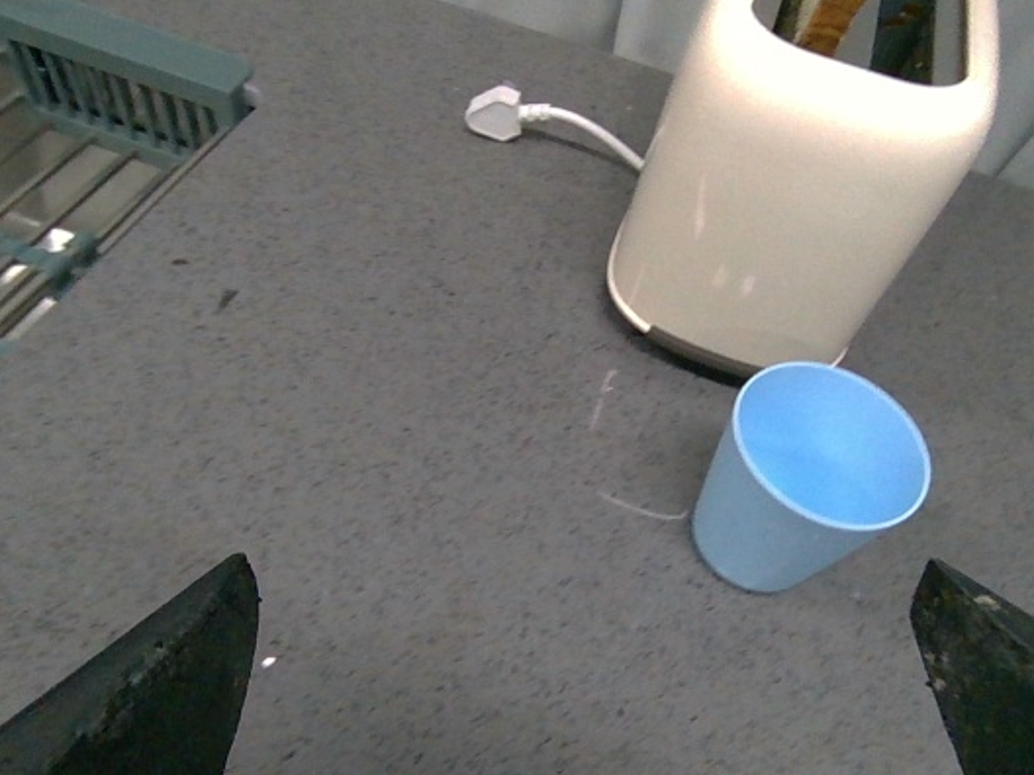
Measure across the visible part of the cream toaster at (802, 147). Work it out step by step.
Real span ≈ 12.4 cm
Edge pixels: (669, 97), (946, 201)
Span in the image = √((946 - 669)² + (201 - 97)²) = 296 px
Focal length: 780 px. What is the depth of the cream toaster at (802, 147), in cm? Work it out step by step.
Depth = focal length · real span / span in the image = 780 · 12.4 / 296 = 32.7 cm
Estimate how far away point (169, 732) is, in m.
0.079
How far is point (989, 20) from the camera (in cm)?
35.1
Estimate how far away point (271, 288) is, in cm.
41.9
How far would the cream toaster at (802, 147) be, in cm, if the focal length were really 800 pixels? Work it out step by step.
Depth = focal length · real span / span in the image = 800 · 12.4 / 296 = 33.5 cm
